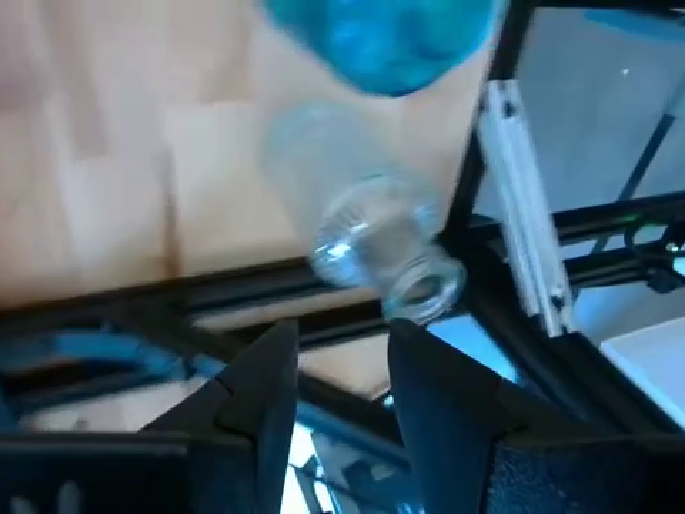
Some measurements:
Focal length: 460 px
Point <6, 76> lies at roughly 7.3 in from the camera.
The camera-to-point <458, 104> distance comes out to 11.3 in.
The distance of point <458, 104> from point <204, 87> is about 6.0 in.
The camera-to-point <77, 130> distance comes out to 8.2 in.
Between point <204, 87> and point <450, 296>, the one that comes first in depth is point <450, 296>.
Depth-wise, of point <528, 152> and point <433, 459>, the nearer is point <433, 459>.
